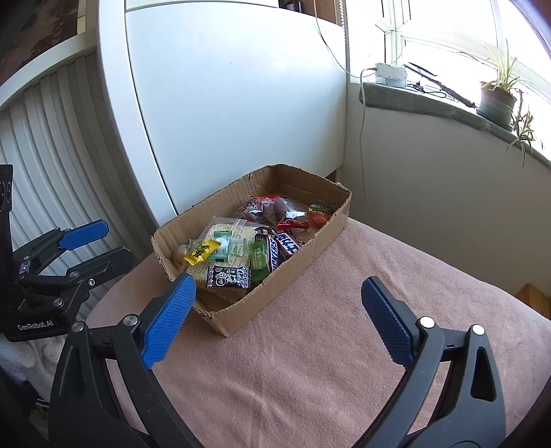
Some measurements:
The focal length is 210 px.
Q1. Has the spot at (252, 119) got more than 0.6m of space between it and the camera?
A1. No.

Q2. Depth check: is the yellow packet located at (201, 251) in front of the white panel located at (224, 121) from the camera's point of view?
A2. Yes.

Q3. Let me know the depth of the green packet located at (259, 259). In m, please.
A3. 0.241

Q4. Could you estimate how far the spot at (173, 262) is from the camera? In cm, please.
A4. 28.7

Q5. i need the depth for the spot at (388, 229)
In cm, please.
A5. 73.4

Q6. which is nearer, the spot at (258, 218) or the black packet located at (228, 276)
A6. black packet located at (228, 276)

